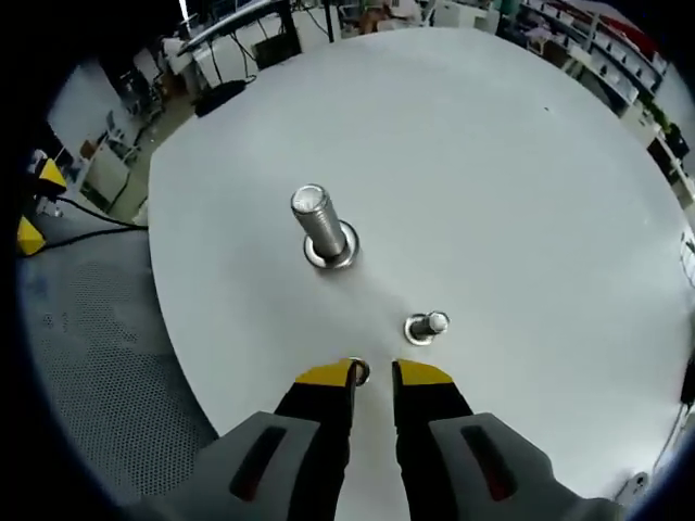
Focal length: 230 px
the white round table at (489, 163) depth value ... 18.5 cm
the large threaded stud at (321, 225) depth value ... 11.1 cm
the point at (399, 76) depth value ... 25.9 cm
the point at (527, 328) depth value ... 13.0 cm
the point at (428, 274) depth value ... 15.1 cm
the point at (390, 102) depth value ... 22.9 cm
